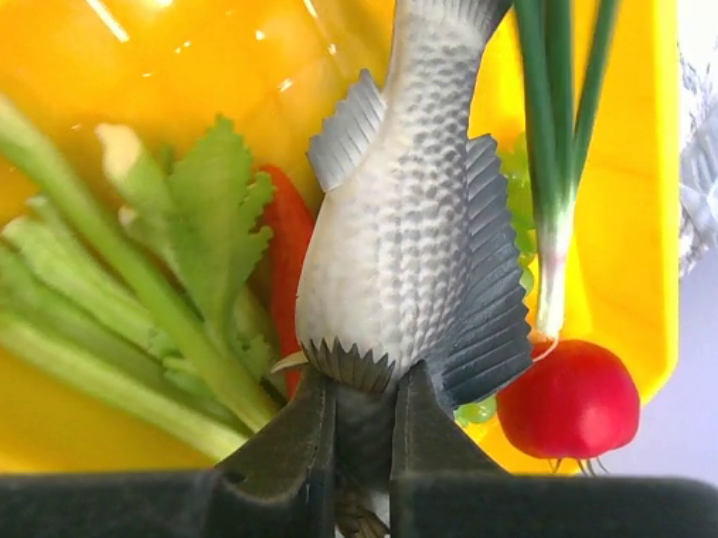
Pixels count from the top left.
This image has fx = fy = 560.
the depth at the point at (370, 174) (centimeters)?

12.1 centimeters

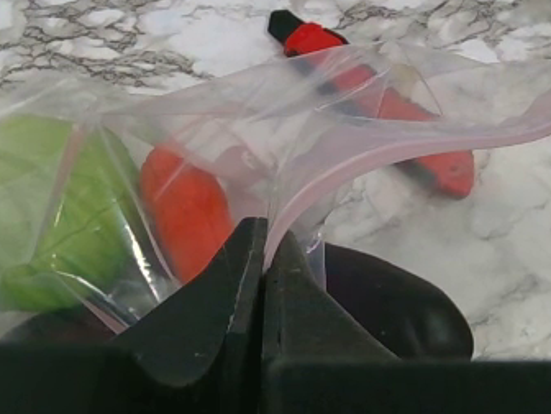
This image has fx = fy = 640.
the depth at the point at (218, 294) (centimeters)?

9.9 centimeters

